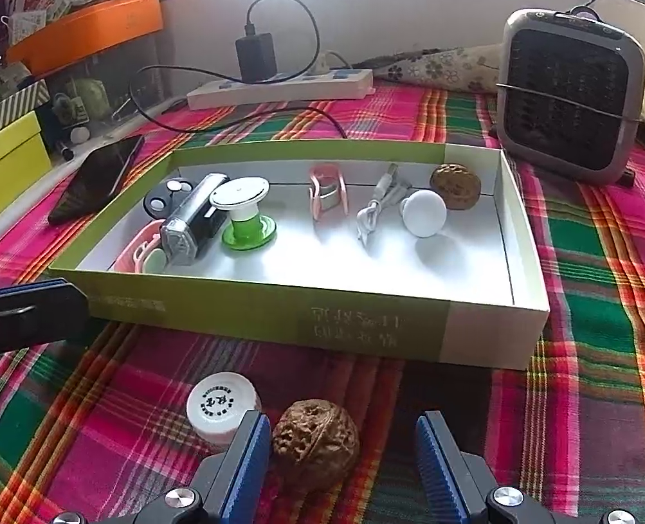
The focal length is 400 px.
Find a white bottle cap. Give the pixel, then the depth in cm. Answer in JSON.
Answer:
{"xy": [222, 406], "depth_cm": 12.8}

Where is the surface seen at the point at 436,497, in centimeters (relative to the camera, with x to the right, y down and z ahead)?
(2.8, 5.8, 8.3)

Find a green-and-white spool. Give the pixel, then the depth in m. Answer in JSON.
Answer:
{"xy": [247, 213], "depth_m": 0.218}

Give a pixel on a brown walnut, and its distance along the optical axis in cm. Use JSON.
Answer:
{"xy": [315, 434], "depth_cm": 11.2}

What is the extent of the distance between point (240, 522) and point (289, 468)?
0.039m

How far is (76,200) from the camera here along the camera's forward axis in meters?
0.318

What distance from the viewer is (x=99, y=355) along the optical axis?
0.583 feet

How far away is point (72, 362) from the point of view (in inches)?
6.92

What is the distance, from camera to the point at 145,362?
0.170 meters

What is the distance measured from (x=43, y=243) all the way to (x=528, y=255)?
35.9 cm

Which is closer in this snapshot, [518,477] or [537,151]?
[518,477]

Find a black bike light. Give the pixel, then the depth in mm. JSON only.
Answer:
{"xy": [195, 219], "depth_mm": 216}

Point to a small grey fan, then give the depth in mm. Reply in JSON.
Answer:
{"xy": [571, 94], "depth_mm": 233}

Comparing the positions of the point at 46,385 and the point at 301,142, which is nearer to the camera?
the point at 46,385

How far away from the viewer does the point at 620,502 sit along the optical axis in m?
0.092

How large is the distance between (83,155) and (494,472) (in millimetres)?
594

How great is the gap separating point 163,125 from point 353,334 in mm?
471

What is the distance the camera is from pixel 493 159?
0.754 ft

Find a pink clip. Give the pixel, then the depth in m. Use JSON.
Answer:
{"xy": [328, 190], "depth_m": 0.245}

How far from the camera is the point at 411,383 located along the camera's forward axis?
0.147 metres

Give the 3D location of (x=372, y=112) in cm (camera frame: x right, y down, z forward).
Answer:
(5.2, -16.2, 40.3)

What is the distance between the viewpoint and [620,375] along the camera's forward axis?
13.3cm
